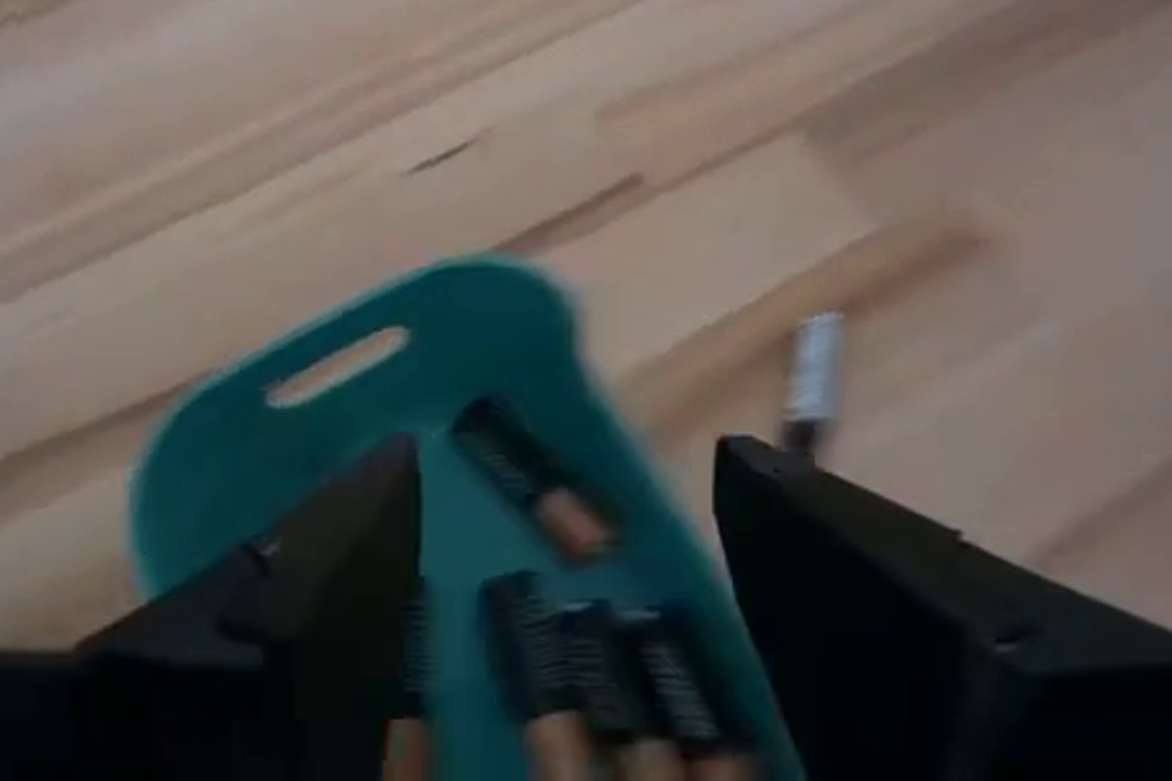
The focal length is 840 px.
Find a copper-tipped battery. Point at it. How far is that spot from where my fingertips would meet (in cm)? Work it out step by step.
Where the fingertips would meet: at (568, 471), depth ≈ 11.0 cm
Copper-tipped battery: at (615, 700), depth ≈ 18.6 cm
Ahead = object depth - fingertip depth = 18.6 - 11.0 = 7.6 cm
Right of the fingertips ≈ 1.8 cm
Down from the fingertips ≈ 6.5 cm
Total distance = √(ahead² + right² + down²) = √(7.6² + 1.8² + 6.5²) = 10.2 cm
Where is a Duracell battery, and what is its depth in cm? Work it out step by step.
Location: (499, 445)
Edges: (465, 410), (601, 553)
Span in the image = √((601 - 465)² + (553 - 410)²) = 197 px
True span ≈ 5.0 cm
Depth = focal length × true span / span in the image = 840 × 5.0 / 197 = 21.3 cm
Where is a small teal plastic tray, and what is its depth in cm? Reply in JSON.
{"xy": [242, 456], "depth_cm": 19.2}
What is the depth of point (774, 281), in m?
0.242
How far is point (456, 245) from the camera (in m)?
0.253
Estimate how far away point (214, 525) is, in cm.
18.7
